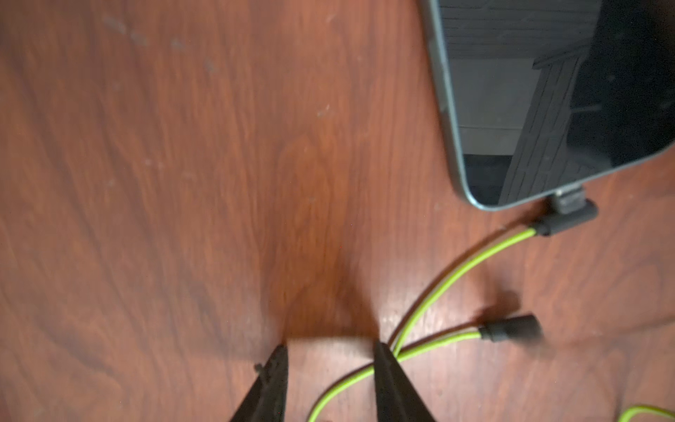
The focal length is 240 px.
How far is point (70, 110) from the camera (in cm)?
7.7
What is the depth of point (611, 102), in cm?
7.6
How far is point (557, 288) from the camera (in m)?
0.095
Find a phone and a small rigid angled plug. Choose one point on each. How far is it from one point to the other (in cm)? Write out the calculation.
Phone: at (554, 75), depth ~ 7.4 cm
Small rigid angled plug: at (521, 328), depth ~ 9.6 cm
Difference in the image plane ~ 8.5 cm
Depth difference = 9.6 - 7.4 = 2.2 cm
Distance = sqrt(difference in the image plane**2 + depth difference**2) = sqrt(8.5**2 + 2.2**2) = 8.8 cm
